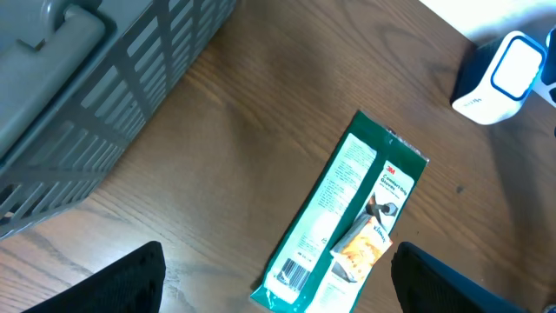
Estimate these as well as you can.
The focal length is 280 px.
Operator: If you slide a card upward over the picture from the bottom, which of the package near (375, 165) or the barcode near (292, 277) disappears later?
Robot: the package
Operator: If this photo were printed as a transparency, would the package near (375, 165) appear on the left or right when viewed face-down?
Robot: left
